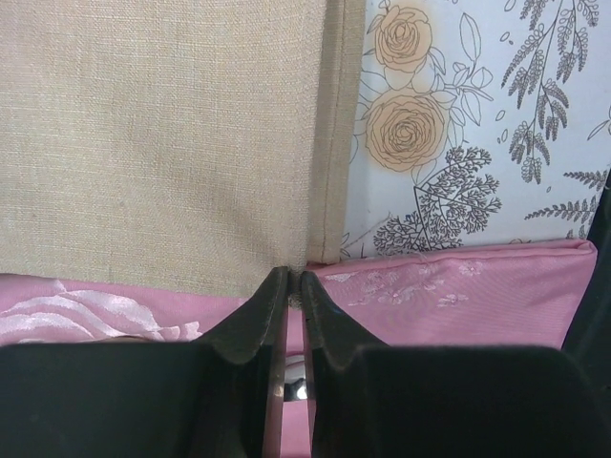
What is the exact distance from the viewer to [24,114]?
16.4 cm

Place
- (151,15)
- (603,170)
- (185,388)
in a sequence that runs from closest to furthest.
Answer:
(185,388), (151,15), (603,170)

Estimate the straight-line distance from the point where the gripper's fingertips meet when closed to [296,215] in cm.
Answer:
3.2

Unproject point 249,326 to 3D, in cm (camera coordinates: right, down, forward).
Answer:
(-1.1, 2.2, 8.7)

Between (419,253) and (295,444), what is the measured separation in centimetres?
15.7

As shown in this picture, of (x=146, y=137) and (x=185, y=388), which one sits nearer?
(x=185, y=388)

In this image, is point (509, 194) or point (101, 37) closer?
point (101, 37)

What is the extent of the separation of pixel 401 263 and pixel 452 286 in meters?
0.033

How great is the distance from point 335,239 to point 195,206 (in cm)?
7.3

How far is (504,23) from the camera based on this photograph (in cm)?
16.6

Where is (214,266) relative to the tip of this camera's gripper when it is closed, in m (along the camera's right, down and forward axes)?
(-0.039, -0.001, 0.032)

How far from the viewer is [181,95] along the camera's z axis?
0.162m

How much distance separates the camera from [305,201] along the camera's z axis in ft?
0.556

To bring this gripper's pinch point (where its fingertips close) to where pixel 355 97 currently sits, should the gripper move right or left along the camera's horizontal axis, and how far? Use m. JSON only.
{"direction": "right", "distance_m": 0.028}

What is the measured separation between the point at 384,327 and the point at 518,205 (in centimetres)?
9.8

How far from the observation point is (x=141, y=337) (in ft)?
0.686

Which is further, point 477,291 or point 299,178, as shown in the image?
point 477,291

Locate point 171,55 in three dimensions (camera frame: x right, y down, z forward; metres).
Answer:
(-0.054, -0.076, 0.159)

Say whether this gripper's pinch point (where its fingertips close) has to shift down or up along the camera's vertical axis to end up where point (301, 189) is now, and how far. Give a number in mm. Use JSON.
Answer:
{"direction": "up", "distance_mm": 37}

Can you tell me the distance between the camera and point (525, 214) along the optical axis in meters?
0.198

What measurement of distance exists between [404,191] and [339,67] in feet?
0.229

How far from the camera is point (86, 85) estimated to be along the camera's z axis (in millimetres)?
162

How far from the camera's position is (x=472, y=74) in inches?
6.84

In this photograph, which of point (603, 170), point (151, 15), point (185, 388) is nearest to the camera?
point (185, 388)

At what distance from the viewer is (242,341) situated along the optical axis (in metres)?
0.078

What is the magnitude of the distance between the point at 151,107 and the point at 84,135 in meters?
0.033

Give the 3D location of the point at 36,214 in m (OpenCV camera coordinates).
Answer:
(-0.122, -0.009, 0.173)
